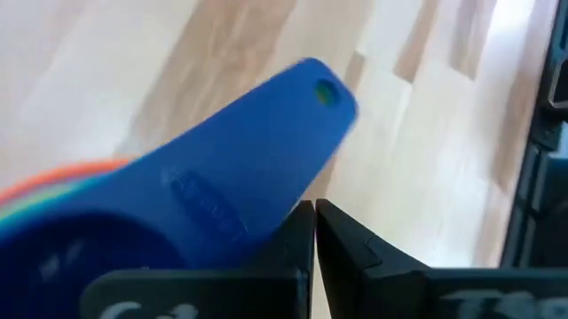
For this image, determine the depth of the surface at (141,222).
I'd say 0.074 metres.
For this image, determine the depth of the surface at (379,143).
I'd say 0.188 metres.
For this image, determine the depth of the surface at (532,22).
I'd say 0.253 metres.
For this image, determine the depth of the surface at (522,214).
I'd say 0.212 metres.
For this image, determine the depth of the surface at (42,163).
I'd say 0.127 metres.
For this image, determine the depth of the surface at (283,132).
I'd say 0.094 metres.
